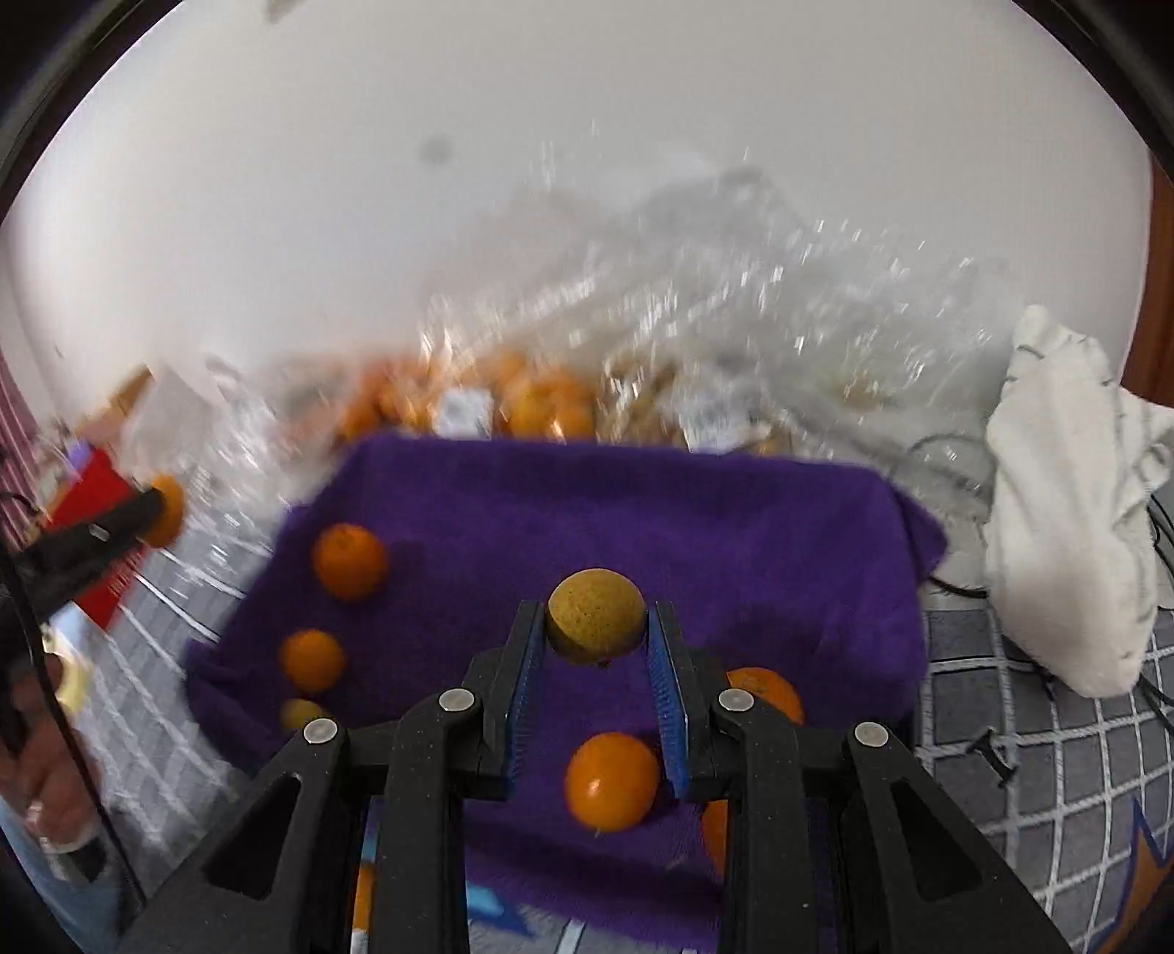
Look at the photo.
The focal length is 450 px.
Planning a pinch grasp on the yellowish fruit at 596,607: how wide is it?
1.0 inches

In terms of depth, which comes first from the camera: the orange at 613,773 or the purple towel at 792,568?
the orange

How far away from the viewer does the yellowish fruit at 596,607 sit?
4.5 inches

